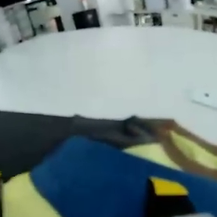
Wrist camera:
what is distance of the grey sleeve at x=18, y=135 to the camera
240 millimeters

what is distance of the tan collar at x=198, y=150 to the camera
170 millimeters

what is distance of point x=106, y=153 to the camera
187 millimeters

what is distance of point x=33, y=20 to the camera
4621 millimeters

